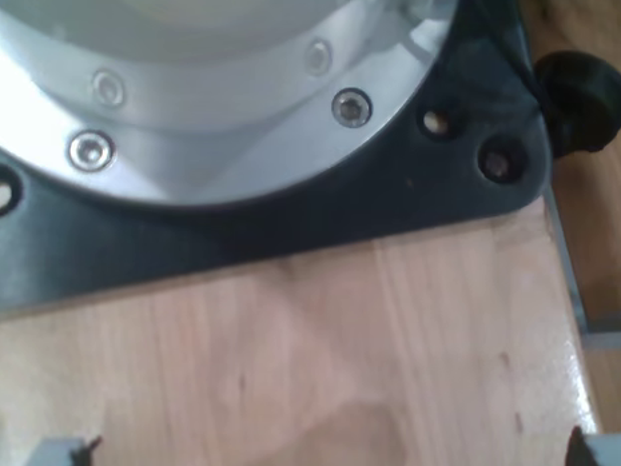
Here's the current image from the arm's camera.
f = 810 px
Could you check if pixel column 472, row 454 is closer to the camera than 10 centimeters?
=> no
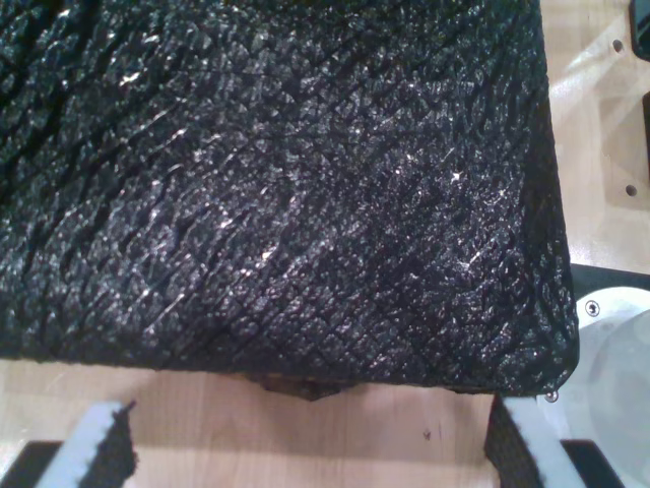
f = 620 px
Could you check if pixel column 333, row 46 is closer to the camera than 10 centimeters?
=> no
